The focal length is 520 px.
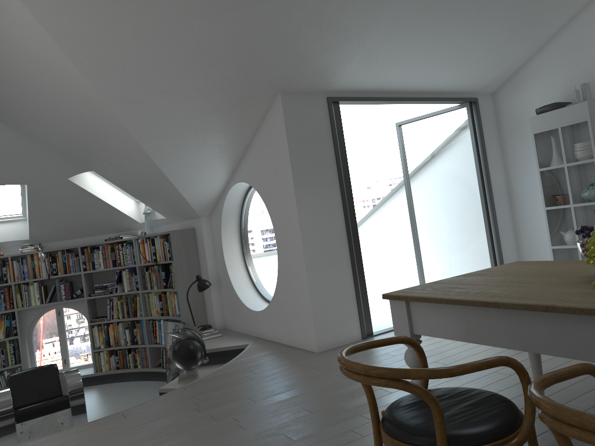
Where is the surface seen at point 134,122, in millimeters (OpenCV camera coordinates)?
(-1431, -744, 4522)

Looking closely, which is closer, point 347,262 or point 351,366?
point 351,366

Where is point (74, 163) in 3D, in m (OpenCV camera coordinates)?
(-2.76, -0.54, 6.36)

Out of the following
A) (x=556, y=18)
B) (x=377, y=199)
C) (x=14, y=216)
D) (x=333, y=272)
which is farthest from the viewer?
(x=377, y=199)

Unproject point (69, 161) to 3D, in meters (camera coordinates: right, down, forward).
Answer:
(-2.81, -0.57, 6.35)

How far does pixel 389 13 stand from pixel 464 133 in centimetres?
2345

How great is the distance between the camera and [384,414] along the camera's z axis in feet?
5.95

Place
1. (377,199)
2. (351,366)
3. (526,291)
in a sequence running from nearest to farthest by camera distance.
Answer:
(351,366), (526,291), (377,199)

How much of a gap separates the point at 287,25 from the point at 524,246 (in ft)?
13.1

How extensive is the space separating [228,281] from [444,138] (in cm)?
3346

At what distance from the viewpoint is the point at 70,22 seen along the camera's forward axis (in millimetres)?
3386

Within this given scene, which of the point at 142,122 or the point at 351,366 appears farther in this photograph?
the point at 142,122

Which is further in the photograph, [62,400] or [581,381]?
[62,400]

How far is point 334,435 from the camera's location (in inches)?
113

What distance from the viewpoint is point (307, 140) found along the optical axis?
194 inches

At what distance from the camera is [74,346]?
29.4m

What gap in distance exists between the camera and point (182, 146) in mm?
5098

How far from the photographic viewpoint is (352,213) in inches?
202

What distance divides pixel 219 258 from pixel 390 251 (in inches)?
126

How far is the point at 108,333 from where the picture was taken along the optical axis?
7.55 metres

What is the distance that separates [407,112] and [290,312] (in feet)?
54.0

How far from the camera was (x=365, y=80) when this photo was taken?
16.9 ft

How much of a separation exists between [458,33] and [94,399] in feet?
20.4
